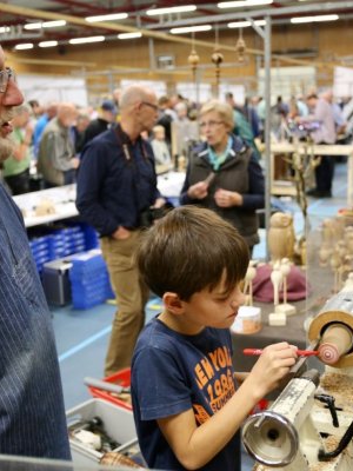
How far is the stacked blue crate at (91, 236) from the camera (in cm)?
635.5
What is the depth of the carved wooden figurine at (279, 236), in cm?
371.3
